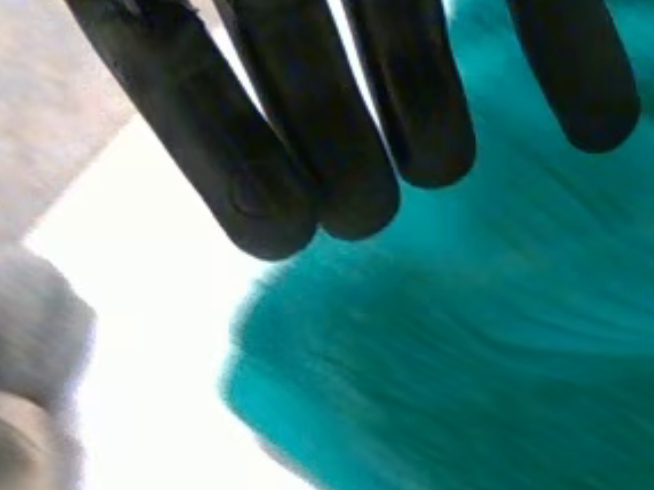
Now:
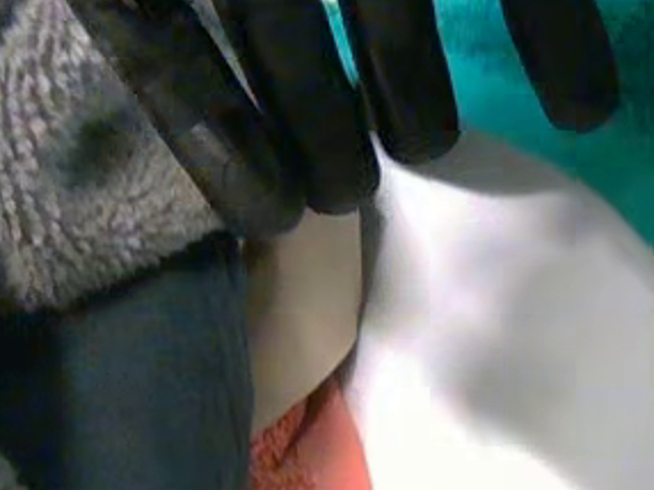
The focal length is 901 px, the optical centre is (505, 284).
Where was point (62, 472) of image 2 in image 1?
out of view
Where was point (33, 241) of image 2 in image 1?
out of view
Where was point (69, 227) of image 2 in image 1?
out of view
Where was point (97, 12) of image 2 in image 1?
on the gripper
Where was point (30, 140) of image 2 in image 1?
out of view
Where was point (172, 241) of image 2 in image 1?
out of view
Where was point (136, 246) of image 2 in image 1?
out of view
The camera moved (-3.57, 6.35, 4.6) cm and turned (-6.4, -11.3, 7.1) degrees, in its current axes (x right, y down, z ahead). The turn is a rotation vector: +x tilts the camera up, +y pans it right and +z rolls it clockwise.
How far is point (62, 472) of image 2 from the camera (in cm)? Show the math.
Match in image 1: out of view, so can't triangulate
Estimated depth ≈ 15.7 cm
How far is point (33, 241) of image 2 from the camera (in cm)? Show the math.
Match in image 1: out of view, so can't triangulate
Estimated depth ≈ 16.4 cm
